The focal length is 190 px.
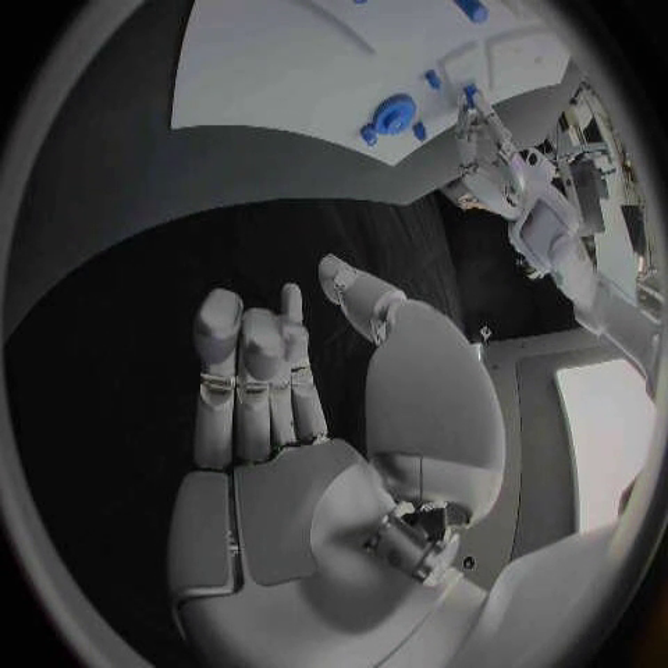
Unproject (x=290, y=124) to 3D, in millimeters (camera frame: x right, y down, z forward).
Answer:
(-42, -183, 154)

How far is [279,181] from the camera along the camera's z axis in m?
0.256

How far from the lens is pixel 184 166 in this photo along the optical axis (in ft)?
0.428

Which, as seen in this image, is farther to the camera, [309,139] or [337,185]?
[337,185]

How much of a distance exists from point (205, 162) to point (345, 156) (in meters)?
0.219

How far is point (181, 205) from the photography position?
17.7cm

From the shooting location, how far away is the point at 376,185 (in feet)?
1.407

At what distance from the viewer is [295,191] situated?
0.310 metres

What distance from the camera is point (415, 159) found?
1.094ft

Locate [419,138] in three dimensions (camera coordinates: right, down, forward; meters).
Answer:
(0.143, -0.246, 0.213)

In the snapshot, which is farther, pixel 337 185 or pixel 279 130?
pixel 337 185

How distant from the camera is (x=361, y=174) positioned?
342 millimetres

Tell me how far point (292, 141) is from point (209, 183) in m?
0.113

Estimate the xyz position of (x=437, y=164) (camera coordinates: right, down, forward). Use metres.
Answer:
(0.301, -0.373, 0.385)

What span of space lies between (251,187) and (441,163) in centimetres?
49.7

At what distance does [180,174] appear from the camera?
0.136 metres

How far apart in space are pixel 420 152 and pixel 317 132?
27.3 centimetres

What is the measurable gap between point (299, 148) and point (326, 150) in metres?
0.048

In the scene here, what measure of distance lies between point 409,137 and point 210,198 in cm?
33.2

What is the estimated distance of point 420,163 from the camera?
360 millimetres
